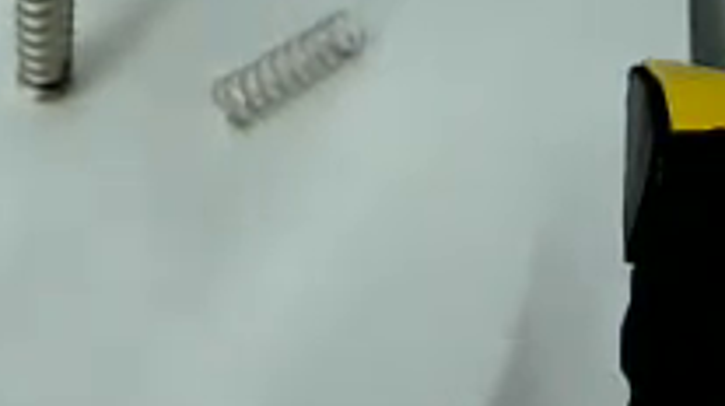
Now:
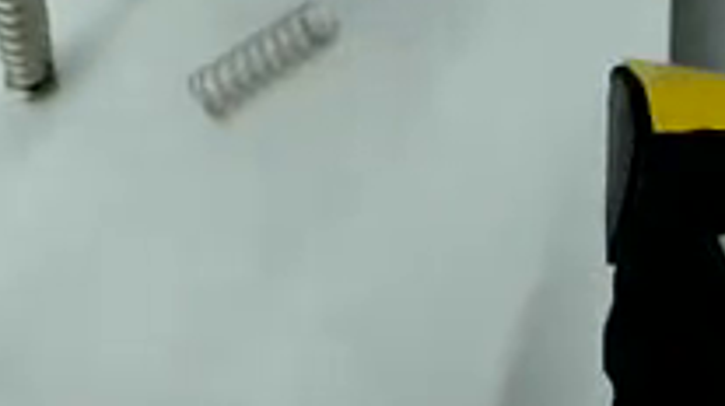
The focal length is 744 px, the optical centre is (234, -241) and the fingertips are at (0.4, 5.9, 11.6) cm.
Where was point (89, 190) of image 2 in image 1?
[103, 194]
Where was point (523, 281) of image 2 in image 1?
[517, 291]
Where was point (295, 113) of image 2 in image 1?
[316, 126]
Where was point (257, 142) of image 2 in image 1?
[276, 153]
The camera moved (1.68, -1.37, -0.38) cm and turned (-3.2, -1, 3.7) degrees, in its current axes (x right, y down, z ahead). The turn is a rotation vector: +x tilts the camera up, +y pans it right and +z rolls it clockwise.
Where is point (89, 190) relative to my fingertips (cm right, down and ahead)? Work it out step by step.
Match in image 1: (103, 194)
Lens distortion: too large to triangulate
Depth: about 18.1 cm
Right of the camera: about -4.1 cm
Down from the camera: about 12.2 cm
From the fingertips = (right, down, depth) - fingertips = (-4.1, 12.2, 18.1) - (0.4, 5.9, 11.6) = (-4.5, 6.3, 6.5) cm
Is that point where the fingertips would close? no
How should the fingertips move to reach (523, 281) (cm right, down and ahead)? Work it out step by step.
Match in image 1: (517, 291)
Lens distortion: too large to triangulate
Depth: about 16.1 cm
Right of the camera: about 8.2 cm
Down from the camera: about 14.9 cm
From the fingertips = (right, down, depth) - fingertips = (8.2, 14.9, 16.1) - (0.4, 5.9, 11.6) = (7.8, 9.0, 4.5) cm
Is that point where the fingertips would close? no
